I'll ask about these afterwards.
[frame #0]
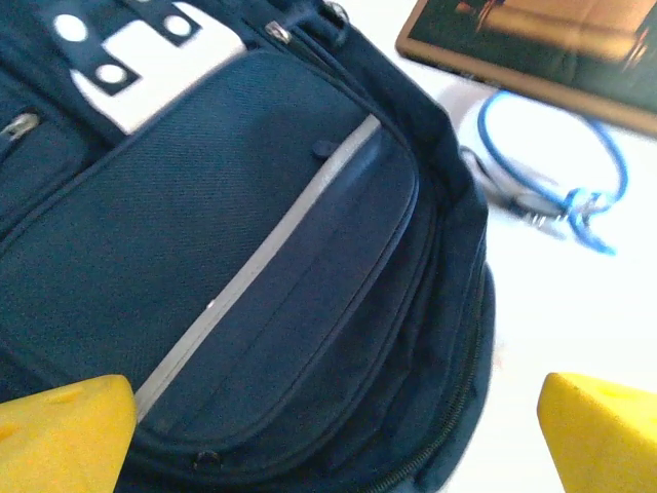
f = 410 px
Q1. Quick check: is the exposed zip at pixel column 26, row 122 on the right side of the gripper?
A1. Nope

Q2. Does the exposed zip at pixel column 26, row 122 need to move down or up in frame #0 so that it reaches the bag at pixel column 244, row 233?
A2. Down

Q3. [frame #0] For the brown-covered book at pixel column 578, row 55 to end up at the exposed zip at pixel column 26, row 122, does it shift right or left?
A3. Left

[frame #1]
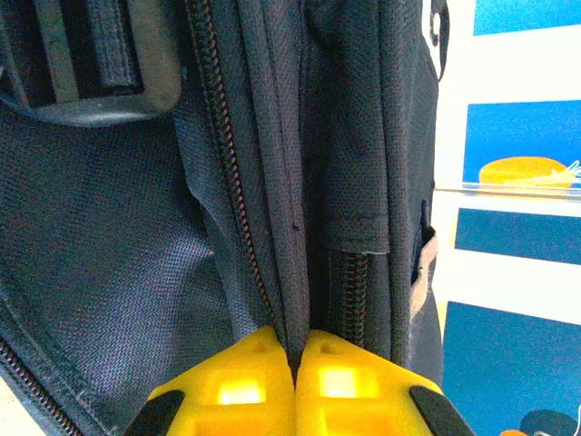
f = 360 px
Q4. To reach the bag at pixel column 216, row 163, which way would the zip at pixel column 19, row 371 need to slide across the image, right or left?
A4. Right

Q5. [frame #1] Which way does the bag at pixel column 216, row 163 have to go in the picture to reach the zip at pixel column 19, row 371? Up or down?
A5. Down

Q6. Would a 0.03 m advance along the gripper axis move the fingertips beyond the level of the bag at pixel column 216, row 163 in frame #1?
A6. Yep

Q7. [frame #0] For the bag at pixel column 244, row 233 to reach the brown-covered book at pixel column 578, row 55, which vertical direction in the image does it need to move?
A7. Up

